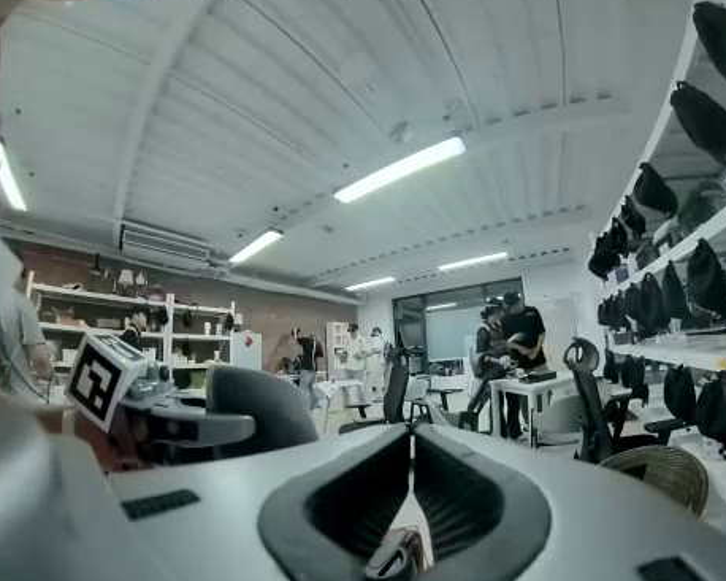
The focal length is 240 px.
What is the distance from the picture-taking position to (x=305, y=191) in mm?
2654

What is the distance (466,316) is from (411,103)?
11.913 feet

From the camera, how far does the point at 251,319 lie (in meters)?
4.546

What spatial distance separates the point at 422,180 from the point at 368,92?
1.150 meters

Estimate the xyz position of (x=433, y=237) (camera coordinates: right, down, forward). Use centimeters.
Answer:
(111.4, -87.6, 370.6)

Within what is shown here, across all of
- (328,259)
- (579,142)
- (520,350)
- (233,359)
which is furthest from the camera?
(328,259)

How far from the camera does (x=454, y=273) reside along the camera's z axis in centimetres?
430.9

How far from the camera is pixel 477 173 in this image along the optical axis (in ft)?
7.343

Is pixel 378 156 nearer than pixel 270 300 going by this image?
Yes

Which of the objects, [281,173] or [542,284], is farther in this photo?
[542,284]

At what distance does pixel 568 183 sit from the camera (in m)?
2.056

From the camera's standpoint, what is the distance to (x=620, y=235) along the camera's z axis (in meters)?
0.870

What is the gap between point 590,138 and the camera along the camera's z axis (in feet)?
4.559

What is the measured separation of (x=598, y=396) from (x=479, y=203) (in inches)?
105.56

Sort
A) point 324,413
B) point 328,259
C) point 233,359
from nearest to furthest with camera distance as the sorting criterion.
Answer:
point 233,359 < point 324,413 < point 328,259

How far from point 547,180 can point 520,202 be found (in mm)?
521

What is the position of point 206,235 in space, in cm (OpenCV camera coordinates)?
(-241.8, -84.7, 349.0)

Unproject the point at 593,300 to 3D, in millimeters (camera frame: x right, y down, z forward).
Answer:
(4171, 117, 3108)

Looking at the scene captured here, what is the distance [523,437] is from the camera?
6.488ft

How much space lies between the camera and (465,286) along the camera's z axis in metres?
4.215

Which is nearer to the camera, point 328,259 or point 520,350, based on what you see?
point 520,350

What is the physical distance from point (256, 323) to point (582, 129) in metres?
5.529

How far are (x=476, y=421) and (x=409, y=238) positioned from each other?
9.584 ft
